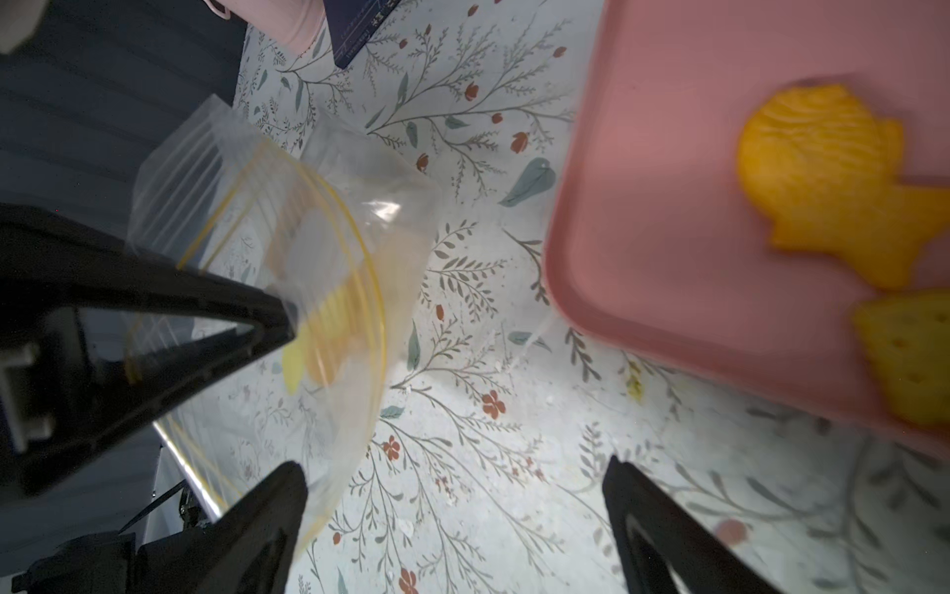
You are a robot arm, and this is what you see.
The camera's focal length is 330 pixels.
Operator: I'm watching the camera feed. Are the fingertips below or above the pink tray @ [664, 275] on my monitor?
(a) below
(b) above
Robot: a
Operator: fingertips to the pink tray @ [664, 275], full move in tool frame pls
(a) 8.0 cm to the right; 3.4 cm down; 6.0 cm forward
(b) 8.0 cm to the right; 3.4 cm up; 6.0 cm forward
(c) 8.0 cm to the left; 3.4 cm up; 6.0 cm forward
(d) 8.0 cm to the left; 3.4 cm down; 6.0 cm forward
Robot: b
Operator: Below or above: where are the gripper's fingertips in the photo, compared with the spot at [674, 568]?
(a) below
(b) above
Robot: b
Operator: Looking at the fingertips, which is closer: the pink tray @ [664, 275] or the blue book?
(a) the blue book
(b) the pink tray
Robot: b
